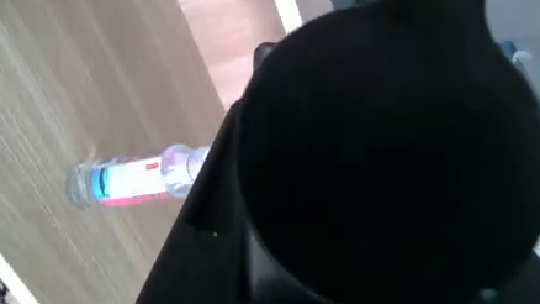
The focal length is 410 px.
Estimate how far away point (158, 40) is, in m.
0.65
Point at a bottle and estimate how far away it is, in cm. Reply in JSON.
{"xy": [118, 181], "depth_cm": 43.7}
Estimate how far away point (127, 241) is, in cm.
53.6
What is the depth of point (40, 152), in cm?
44.6
